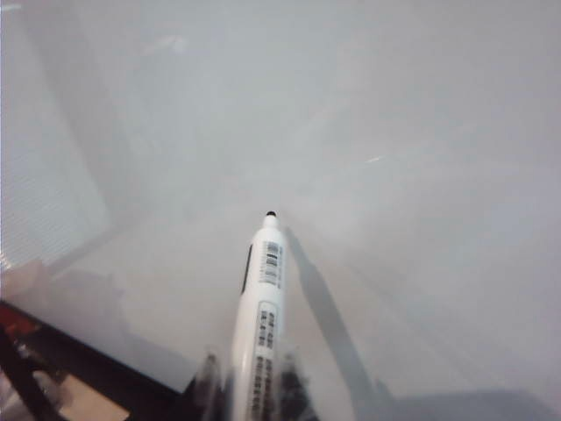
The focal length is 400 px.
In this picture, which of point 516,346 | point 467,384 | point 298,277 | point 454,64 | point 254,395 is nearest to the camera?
point 254,395

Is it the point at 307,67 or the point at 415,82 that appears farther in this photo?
the point at 307,67

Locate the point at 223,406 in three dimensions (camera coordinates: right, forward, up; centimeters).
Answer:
(-1.5, 9.3, -4.6)

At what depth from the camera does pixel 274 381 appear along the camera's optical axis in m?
0.096

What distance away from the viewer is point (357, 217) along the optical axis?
0.176 m

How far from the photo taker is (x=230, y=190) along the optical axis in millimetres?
222

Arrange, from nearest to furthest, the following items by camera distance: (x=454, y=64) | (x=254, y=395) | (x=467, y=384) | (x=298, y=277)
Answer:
(x=254, y=395) < (x=454, y=64) < (x=467, y=384) < (x=298, y=277)

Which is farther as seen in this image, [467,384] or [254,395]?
[467,384]

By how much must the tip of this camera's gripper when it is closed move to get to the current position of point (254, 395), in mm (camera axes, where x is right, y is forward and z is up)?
(2, -6, -5)

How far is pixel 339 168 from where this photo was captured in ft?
0.556

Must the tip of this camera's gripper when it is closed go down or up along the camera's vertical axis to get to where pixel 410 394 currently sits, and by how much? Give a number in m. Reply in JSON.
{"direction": "down", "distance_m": 0.058}

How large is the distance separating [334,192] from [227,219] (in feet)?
0.273

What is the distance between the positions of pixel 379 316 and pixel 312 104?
106 mm

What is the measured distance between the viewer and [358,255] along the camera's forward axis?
0.185 metres

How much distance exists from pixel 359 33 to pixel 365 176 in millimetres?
54

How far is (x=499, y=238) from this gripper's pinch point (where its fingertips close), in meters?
0.100

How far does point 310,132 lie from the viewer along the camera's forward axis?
0.170m

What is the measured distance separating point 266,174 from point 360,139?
0.186 ft

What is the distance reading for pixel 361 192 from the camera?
168 millimetres

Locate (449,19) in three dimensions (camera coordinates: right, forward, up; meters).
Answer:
(0.050, 0.121, 0.057)

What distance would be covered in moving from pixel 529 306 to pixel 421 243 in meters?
0.043

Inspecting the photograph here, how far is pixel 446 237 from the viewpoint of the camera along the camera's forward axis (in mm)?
154

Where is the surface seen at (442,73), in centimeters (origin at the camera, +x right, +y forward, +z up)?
(5.0, 12.9, 4.4)

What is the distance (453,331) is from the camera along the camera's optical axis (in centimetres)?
17.2

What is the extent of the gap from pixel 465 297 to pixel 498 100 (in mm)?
79

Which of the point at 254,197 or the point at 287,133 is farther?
the point at 254,197
